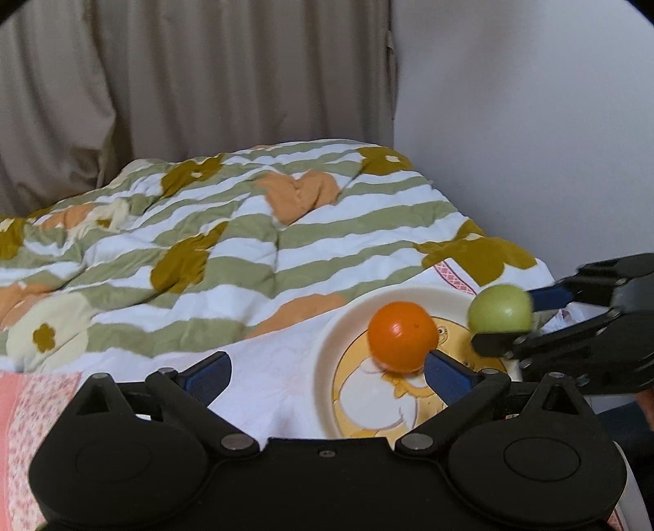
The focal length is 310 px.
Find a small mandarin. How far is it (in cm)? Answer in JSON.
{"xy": [403, 332], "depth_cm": 22.5}
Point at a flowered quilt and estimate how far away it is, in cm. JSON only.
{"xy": [198, 255], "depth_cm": 58.9}
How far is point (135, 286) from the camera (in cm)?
55.4
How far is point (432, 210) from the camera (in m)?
0.724
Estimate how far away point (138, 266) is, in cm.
58.9
